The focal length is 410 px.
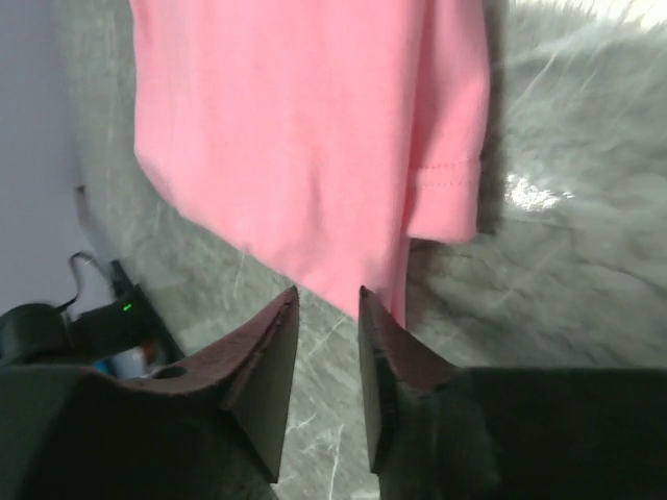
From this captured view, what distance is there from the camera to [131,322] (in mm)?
484

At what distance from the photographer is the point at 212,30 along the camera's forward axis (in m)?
0.178

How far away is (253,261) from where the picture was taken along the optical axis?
252mm

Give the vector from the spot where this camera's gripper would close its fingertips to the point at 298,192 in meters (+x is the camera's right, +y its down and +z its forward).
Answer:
(-0.012, -0.041, 0.016)

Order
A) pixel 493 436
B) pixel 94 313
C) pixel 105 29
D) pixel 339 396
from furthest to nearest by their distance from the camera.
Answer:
pixel 94 313 → pixel 105 29 → pixel 339 396 → pixel 493 436

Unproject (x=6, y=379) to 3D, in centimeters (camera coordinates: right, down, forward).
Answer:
(-2.8, 1.1, 3.4)

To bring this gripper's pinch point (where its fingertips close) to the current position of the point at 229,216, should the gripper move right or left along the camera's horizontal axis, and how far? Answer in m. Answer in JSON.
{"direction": "left", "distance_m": 0.052}

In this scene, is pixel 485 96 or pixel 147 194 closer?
pixel 485 96

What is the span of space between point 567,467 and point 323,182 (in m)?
0.135

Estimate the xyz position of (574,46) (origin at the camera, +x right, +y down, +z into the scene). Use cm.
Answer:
(5.5, -4.8, 9.6)

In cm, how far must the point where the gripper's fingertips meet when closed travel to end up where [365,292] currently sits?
1.8

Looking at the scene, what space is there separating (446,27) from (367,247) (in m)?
0.073

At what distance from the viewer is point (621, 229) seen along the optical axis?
0.320 ft

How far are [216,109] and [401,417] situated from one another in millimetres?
181

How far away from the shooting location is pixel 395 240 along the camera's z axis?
0.450 ft

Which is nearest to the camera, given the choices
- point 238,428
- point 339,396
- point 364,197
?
point 238,428

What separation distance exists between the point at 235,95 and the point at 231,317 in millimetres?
176

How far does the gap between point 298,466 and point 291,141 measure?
0.226 metres

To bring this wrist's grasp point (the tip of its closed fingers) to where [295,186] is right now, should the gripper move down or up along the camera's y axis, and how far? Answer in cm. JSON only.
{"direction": "up", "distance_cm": 4.3}

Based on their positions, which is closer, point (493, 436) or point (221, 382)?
point (493, 436)

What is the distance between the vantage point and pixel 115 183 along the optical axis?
495 millimetres

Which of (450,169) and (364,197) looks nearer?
(450,169)

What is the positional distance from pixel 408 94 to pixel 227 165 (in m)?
0.110

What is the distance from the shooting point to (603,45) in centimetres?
9.1

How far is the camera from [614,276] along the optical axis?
10.1 centimetres

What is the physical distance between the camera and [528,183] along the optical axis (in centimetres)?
11.2

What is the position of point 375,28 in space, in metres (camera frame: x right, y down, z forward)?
(0.010, -0.063, 0.117)
